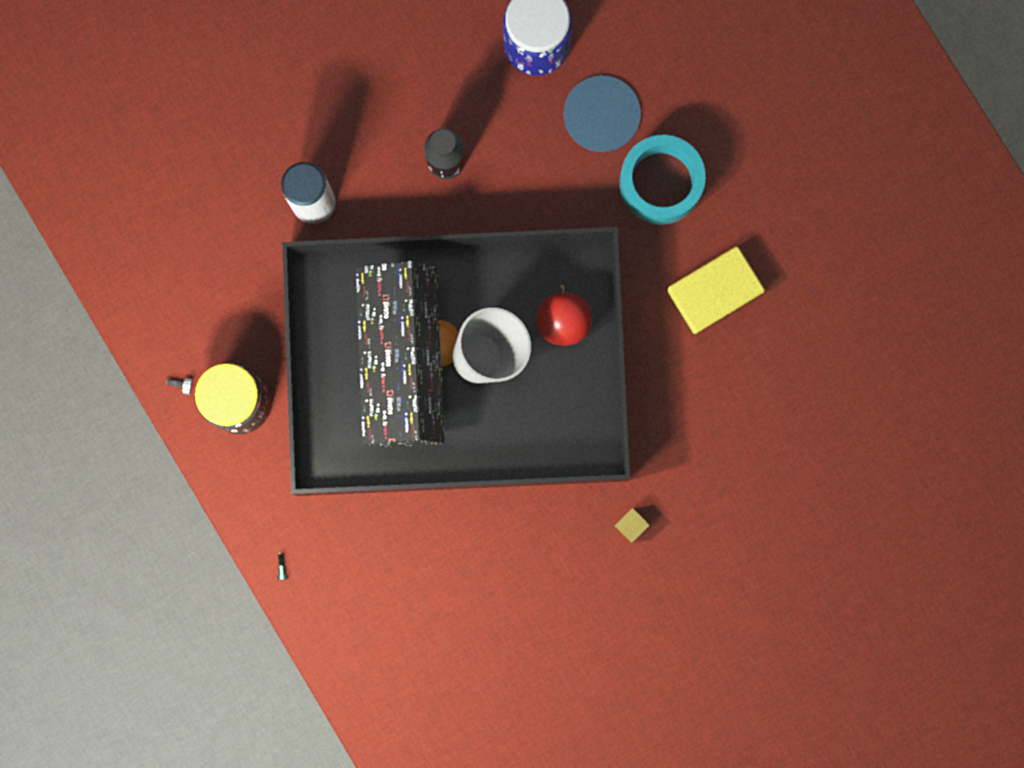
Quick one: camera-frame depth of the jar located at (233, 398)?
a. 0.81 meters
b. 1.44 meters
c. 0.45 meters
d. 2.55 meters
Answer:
d
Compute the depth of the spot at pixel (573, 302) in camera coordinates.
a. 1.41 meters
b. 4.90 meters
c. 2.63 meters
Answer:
c
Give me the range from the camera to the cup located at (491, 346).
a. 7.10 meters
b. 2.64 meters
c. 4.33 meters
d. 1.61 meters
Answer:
b
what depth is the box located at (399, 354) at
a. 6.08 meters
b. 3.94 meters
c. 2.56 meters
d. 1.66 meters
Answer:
c
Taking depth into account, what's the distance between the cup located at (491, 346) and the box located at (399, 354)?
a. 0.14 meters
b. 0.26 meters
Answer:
a
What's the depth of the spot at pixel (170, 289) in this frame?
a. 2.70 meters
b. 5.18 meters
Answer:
a
